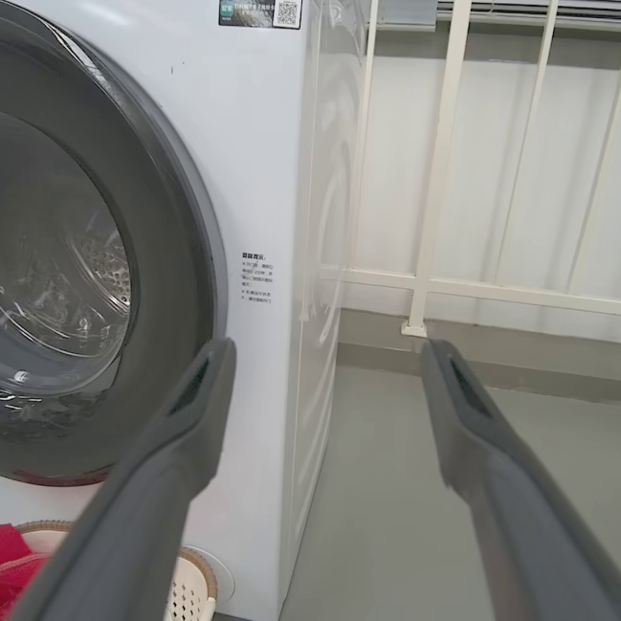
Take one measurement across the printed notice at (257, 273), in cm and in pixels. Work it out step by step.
Actual size ≈ 4.5 cm
Endpoints: (256, 301), (259, 253)
Apparent size = √((259 - 256)² + (301 - 253)²) = 48 px
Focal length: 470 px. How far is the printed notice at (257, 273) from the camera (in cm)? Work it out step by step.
Depth = focal length · actual size / apparent size = 470 · 4.5 / 48 = 44.1 cm
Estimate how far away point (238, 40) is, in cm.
37.0
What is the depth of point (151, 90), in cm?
39.6
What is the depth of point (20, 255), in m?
0.518
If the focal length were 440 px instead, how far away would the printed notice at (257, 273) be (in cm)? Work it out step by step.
Depth = focal length · actual size / apparent size = 440 · 4.5 / 48 = 41.2 cm
